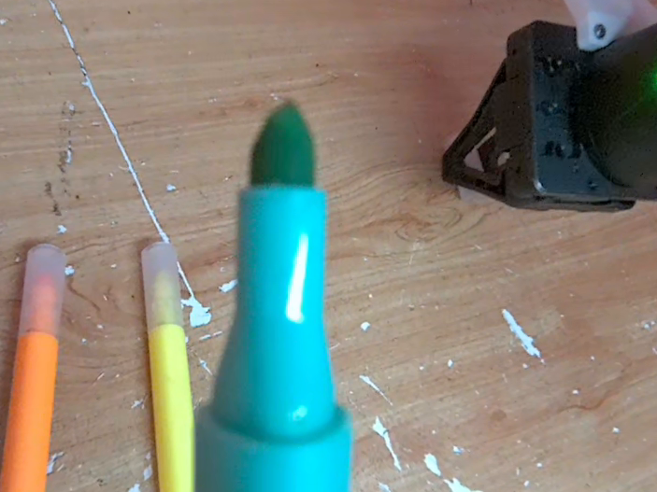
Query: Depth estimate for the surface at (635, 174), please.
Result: about 27.3 centimetres
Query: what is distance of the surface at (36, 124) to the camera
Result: about 27.9 centimetres
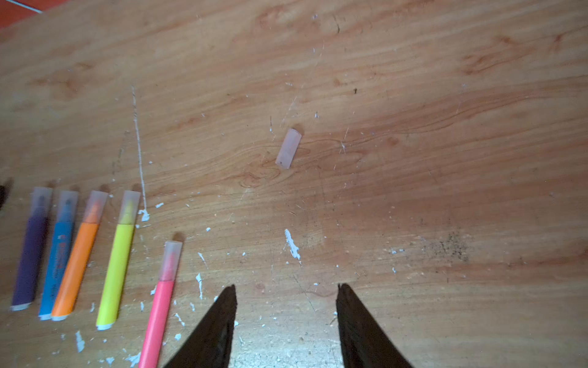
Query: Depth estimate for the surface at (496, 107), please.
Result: about 18.8 centimetres
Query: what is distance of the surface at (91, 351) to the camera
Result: about 22.1 centimetres
